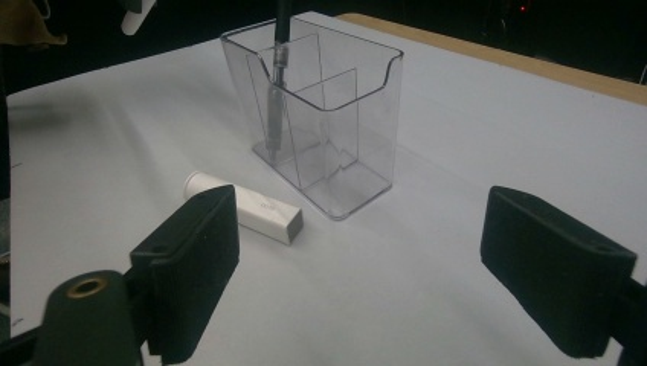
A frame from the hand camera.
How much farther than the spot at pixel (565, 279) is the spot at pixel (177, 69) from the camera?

Compared with the spot at pixel (565, 279), the spot at pixel (177, 69) is farther from the lens by 15.8 inches.

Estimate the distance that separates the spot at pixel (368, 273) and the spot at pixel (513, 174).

A straight line from the spot at pixel (368, 273) to the spot at pixel (513, 174) would be 5.7 inches long.

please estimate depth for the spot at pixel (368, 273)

Measured from the camera, the spot at pixel (368, 273) is 7.8 inches away.

